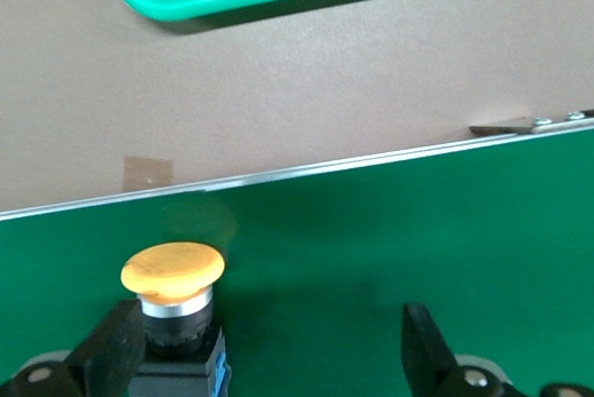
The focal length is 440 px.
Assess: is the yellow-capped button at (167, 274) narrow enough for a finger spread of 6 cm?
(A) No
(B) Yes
B
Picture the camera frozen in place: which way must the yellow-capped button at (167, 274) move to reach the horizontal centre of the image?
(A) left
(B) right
B
